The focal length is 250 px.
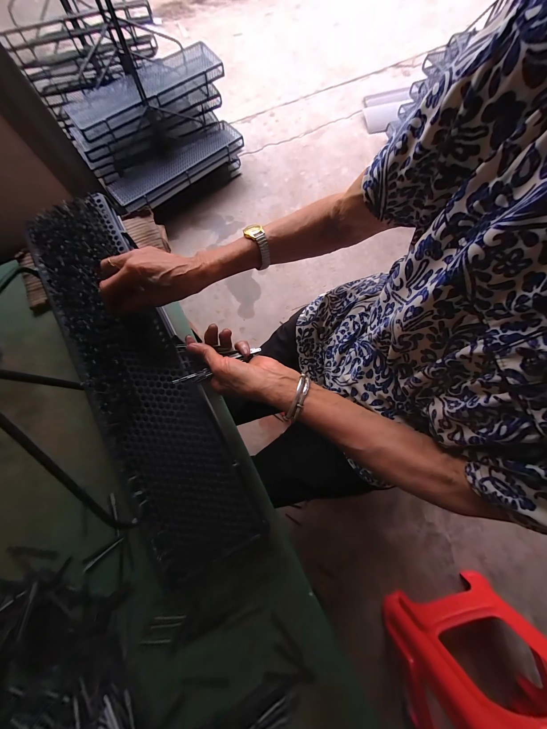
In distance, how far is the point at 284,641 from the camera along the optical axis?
352 mm

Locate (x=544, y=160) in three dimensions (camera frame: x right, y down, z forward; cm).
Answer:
(15.6, -11.7, 14.5)

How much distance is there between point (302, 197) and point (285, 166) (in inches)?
8.79

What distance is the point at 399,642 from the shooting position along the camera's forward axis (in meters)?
0.752

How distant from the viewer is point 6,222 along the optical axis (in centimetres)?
95.5

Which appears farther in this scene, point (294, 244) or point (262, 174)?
point (262, 174)

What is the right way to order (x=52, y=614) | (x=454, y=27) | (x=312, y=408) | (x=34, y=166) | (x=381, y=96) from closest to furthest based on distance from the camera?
(x=312, y=408), (x=52, y=614), (x=34, y=166), (x=381, y=96), (x=454, y=27)

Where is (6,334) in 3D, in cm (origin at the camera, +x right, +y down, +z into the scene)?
(-47.3, -5.3, 44.5)

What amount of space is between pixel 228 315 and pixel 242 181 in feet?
2.486

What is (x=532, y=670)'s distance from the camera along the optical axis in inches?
32.03

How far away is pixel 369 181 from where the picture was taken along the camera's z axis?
270 millimetres

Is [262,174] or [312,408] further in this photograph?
[262,174]

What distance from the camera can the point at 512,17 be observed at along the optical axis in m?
0.140

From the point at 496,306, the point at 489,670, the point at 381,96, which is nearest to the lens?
the point at 496,306

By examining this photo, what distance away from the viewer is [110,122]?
952 mm

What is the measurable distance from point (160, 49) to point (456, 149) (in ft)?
5.514

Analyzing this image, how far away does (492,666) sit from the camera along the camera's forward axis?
2.721ft

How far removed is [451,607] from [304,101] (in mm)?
2329

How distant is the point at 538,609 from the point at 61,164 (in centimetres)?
235.3

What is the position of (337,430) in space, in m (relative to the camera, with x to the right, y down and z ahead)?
(0.072, 0.073, 0.281)

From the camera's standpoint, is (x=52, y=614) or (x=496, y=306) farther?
(x=52, y=614)

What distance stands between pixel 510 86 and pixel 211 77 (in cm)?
145.4

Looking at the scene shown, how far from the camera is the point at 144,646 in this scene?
34.5cm
